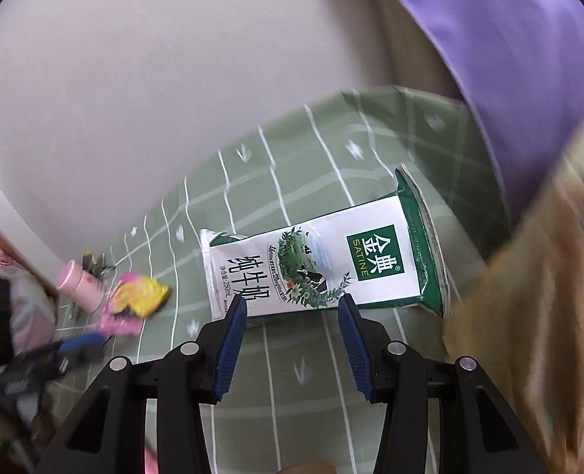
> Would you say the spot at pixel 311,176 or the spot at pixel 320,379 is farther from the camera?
The spot at pixel 311,176.
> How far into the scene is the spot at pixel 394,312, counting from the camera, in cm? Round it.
13 cm.
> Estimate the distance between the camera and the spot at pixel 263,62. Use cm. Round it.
20 cm.
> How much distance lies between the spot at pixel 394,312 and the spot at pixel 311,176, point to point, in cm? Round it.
11 cm.
